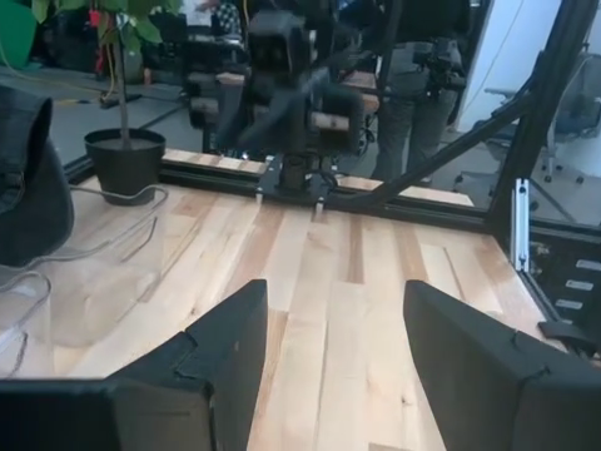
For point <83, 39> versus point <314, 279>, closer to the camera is point <314, 279>.
